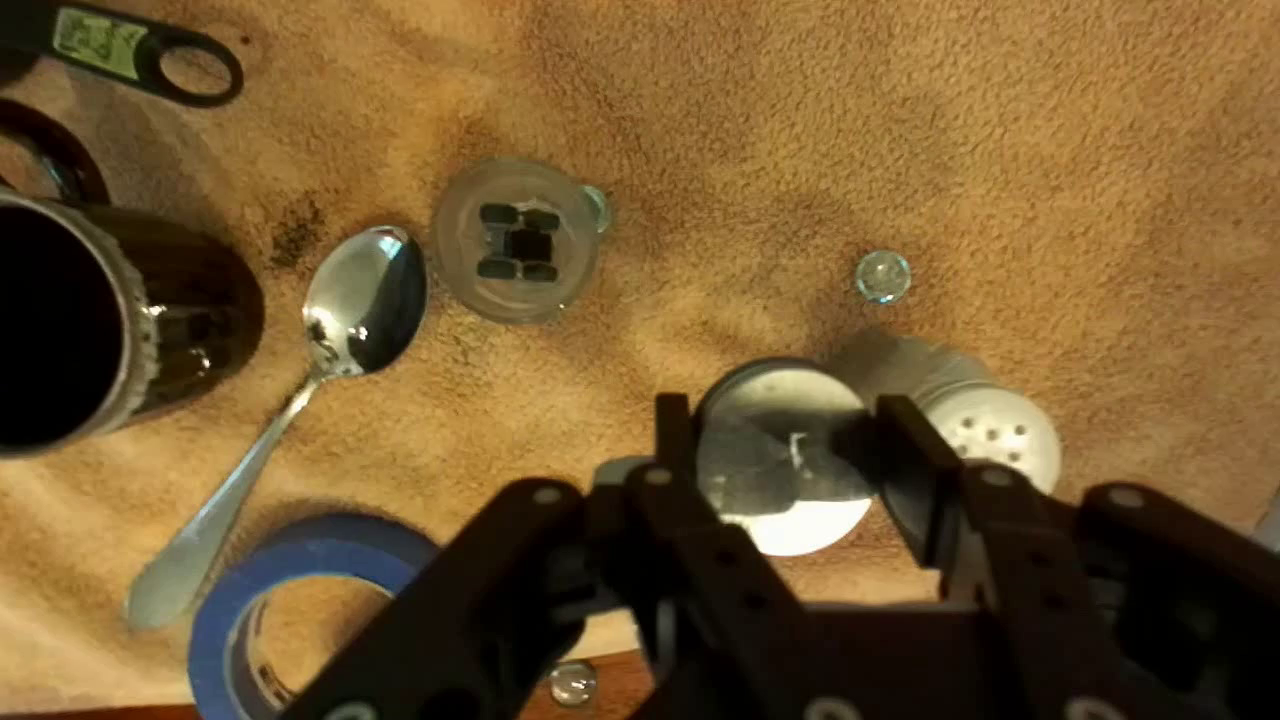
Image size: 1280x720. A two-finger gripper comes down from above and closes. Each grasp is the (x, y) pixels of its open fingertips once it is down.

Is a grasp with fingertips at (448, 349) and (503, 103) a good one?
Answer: Yes

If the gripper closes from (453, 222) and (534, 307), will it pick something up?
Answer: No

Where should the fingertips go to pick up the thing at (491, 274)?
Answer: [[490, 343], [517, 128]]

